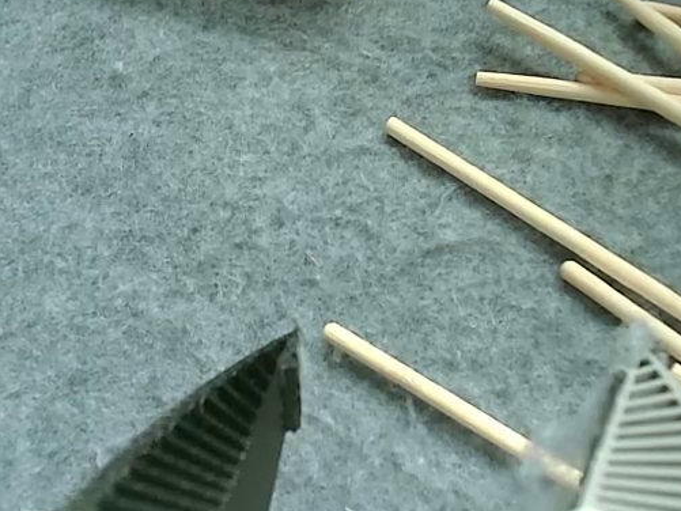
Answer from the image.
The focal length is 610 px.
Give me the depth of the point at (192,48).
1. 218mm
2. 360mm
1
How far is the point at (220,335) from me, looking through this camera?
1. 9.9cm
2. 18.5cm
2
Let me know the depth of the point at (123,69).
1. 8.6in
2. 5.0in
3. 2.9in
1
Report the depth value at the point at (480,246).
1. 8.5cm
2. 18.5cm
2
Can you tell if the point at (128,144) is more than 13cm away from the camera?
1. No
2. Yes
2
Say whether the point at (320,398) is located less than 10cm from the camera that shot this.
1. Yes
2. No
2
